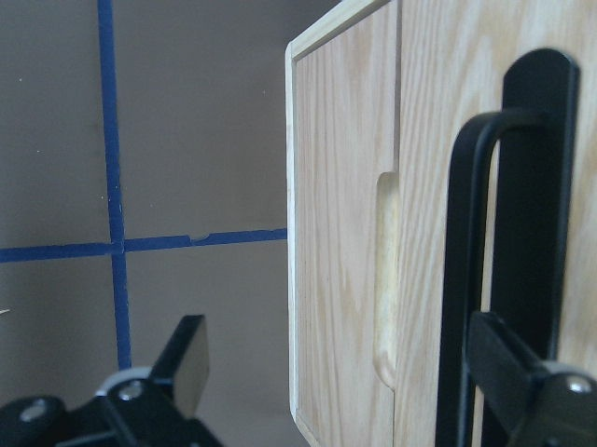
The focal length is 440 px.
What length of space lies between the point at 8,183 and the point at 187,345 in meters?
0.26

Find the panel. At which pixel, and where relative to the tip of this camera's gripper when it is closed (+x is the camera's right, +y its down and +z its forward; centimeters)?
(340, 234), offset (1.2, -3.0, 13.3)

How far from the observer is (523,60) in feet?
0.51

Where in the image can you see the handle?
[468,280]

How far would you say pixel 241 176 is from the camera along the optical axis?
1.197 feet

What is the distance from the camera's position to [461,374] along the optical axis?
0.15m

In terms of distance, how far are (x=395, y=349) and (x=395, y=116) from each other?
12.7cm

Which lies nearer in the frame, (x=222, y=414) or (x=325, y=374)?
(x=325, y=374)

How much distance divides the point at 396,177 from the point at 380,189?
0.01 metres

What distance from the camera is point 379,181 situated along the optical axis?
24.8 centimetres

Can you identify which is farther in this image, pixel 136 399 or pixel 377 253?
pixel 377 253

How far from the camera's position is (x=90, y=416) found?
0.10 m

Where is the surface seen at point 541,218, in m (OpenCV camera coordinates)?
(0.081, -0.001, 0.150)

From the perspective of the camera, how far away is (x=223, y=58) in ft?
1.15

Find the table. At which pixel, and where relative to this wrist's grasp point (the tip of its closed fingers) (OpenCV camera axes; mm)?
(56, 140), offset (-191, -98, 153)

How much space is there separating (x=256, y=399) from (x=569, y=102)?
1.135ft

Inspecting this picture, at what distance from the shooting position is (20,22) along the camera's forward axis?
11.67 inches

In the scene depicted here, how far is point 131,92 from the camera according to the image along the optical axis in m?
0.33

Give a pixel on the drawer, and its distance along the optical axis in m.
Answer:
(424,140), 0.207 m

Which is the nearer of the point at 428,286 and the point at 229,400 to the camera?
the point at 428,286

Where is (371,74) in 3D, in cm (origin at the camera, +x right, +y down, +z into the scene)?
(3.7, -8.3, 24.7)
